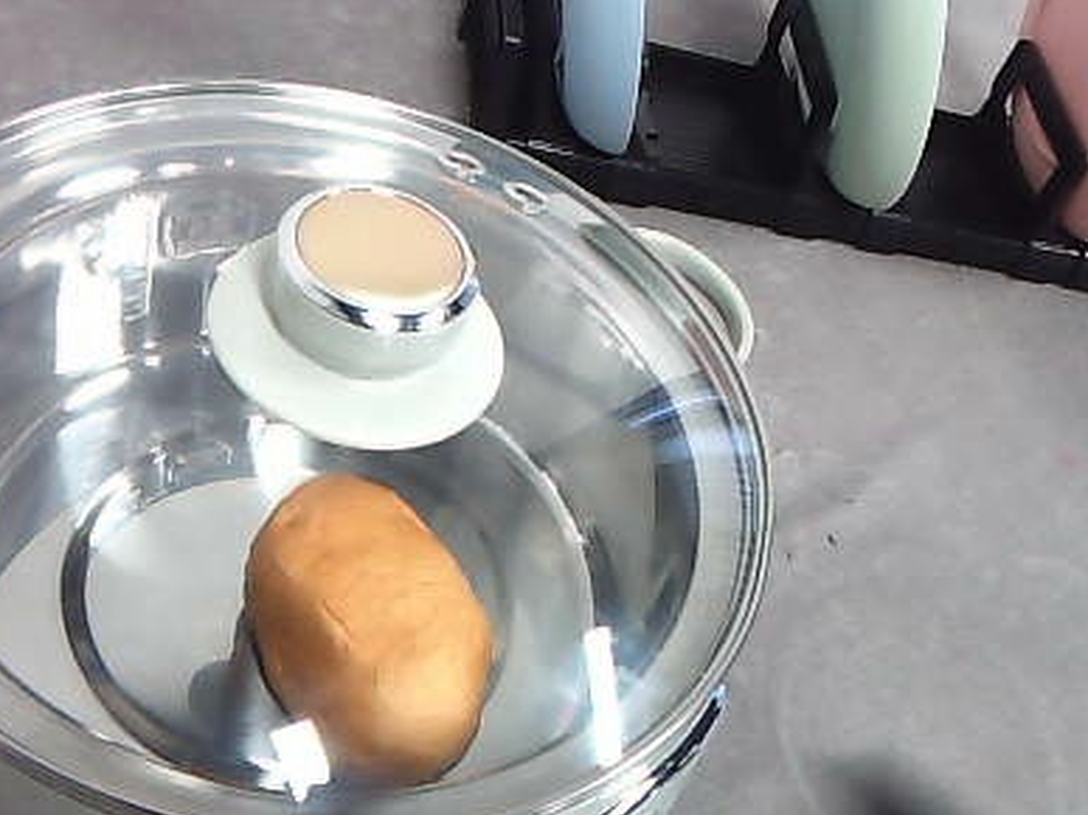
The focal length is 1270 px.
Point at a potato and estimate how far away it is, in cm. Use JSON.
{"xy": [366, 619], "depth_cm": 33.9}
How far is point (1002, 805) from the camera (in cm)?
50.0
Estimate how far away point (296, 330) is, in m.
0.29
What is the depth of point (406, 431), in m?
0.29
